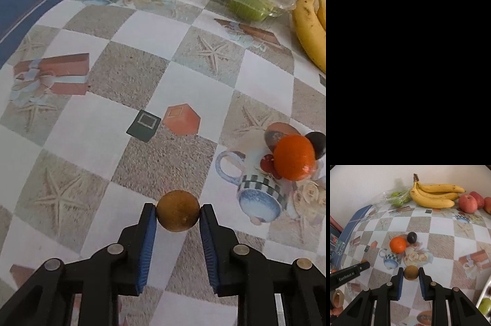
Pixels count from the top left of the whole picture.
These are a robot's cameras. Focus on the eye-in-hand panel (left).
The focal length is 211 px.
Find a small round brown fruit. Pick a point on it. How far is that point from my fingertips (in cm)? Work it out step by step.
Where the fingertips would meet: at (175, 208), depth ~ 13.1 cm
Small round brown fruit: at (178, 211), depth ~ 11.4 cm
Forward = object depth - fingertip depth = 11.4 - 13.1 = -1.7 cm
Right of the fingertips ~ 0.2 cm
Down from the fingertips ~ -0.3 cm
Total distance = sqrt(forward**2 + right**2 + down**2) = sqrt((-1.7)**2 + 0.2**2 + (-0.3)**2) = 1.7 cm
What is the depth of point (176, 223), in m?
0.114
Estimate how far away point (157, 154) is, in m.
0.163
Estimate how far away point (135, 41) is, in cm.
19.1
